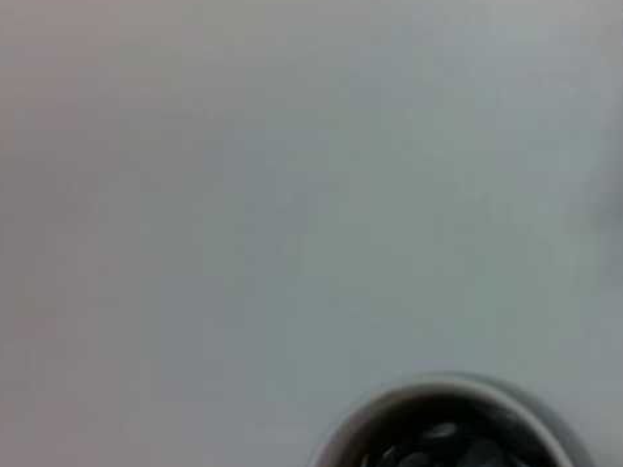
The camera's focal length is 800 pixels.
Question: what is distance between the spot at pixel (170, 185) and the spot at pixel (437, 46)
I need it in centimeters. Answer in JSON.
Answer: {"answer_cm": 13.4}

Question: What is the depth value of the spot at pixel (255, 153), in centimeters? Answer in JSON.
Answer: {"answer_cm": 36.0}

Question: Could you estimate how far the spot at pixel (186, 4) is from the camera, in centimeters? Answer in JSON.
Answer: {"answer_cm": 39.5}

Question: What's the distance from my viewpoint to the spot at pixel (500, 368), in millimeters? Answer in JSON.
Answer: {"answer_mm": 300}

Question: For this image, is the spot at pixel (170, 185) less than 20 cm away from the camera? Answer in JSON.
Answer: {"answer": false}

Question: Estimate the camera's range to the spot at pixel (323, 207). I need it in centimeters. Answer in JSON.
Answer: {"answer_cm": 34.2}

